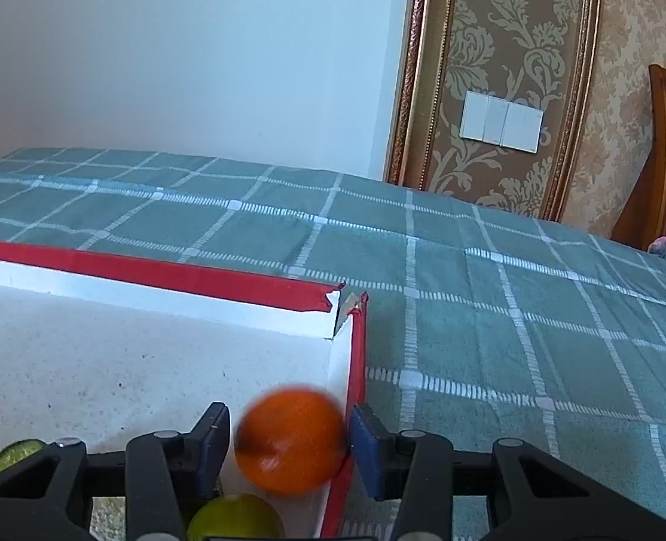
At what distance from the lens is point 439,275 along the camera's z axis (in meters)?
0.381

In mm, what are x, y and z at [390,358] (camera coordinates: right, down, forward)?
(36, 53, 270)

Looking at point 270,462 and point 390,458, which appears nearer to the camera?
point 390,458

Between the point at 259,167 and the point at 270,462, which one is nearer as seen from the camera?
the point at 270,462

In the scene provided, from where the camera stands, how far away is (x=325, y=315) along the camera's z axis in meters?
0.268

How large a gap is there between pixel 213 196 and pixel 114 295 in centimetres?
22.8

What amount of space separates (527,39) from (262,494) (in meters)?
0.863

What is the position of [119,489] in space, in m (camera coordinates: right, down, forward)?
(-0.044, 0.045, 0.077)

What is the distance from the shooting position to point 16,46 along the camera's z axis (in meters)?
0.647

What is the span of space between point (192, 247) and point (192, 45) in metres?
0.554

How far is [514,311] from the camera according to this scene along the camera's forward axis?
345 millimetres

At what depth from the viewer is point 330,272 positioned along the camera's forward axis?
1.181 ft

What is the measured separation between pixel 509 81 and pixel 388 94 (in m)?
0.238

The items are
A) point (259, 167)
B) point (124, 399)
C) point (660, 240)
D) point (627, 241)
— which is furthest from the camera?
point (627, 241)

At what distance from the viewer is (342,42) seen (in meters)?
0.763

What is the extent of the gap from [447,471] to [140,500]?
5.6 cm

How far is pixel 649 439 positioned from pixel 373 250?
0.923 ft

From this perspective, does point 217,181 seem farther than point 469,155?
No

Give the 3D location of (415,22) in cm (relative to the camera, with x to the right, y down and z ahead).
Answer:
(14.8, -42.3, 67.2)

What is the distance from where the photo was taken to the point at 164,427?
194mm

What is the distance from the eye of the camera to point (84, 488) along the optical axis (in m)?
0.068

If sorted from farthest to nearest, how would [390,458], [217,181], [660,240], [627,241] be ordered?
[627,241], [660,240], [217,181], [390,458]

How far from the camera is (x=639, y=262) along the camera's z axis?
1.726 ft
